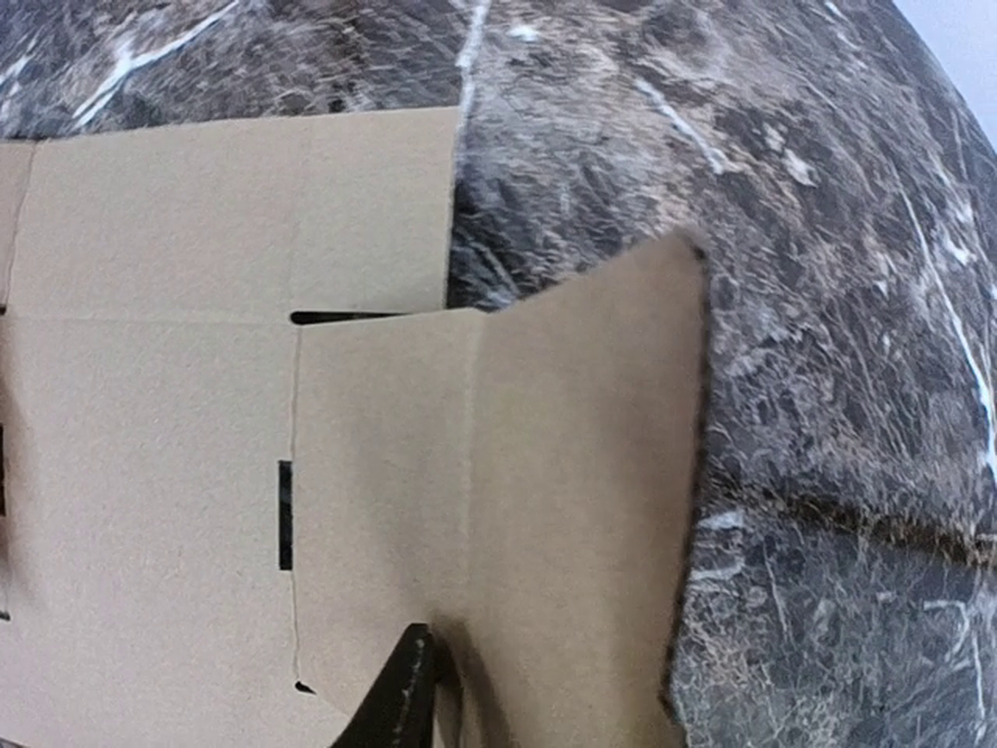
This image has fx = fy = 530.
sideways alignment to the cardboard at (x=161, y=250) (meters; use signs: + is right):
-0.095
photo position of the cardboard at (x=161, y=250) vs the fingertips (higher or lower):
higher
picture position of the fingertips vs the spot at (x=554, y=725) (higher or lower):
higher
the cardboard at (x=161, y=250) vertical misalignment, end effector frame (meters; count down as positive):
-0.063
